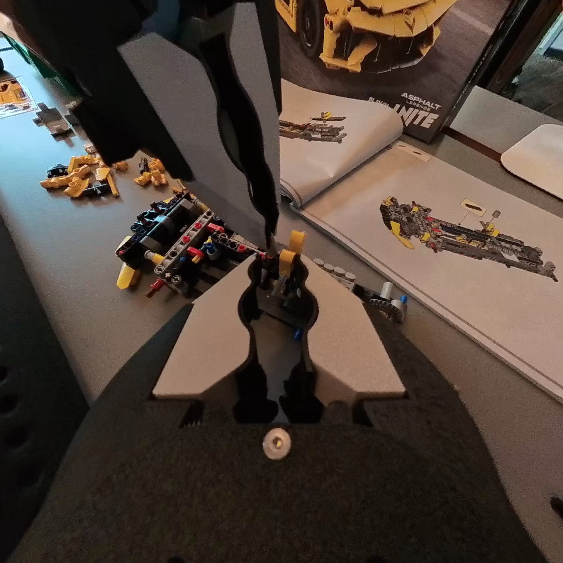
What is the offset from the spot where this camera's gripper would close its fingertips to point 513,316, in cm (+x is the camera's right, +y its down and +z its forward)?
(18.9, 4.4, 3.9)

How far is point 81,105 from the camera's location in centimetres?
9.2

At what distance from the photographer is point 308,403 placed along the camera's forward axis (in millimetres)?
157

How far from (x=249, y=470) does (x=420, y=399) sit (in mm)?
46

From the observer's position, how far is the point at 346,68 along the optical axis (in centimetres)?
32.1

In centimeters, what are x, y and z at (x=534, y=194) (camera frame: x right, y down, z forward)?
(28.7, -9.9, 26.9)

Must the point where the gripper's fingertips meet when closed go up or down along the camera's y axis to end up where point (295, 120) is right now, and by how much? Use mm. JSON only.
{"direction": "up", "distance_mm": 204}

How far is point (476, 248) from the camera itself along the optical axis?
22.5cm

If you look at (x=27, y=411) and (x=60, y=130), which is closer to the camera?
(x=27, y=411)

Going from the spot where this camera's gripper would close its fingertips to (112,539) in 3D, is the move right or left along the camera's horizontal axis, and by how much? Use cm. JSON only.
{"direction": "left", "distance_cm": 2.6}

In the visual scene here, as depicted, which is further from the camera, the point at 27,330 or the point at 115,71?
the point at 27,330

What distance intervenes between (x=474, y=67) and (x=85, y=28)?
0.350 meters

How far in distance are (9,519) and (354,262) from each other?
256 millimetres

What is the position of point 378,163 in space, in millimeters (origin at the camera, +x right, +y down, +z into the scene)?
(116, -141, 282)

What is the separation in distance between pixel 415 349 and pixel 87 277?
24.3cm

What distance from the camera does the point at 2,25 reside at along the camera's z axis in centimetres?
30.9

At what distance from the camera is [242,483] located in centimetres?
4.4

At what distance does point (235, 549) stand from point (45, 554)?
0.031m

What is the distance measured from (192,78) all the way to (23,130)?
1.286 feet

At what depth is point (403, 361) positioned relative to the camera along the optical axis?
7.2 centimetres

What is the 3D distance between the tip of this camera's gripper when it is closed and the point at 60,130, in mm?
354

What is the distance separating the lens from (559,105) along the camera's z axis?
5.733ft

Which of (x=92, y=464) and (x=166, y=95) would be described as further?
(x=166, y=95)

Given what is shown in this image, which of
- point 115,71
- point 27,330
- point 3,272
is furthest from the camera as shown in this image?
point 3,272

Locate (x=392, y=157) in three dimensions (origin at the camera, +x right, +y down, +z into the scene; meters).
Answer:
(0.136, -0.151, 0.288)

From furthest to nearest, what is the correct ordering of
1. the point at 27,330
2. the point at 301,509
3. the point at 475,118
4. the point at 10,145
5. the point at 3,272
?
the point at 475,118
the point at 10,145
the point at 3,272
the point at 27,330
the point at 301,509

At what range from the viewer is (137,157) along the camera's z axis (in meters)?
0.284
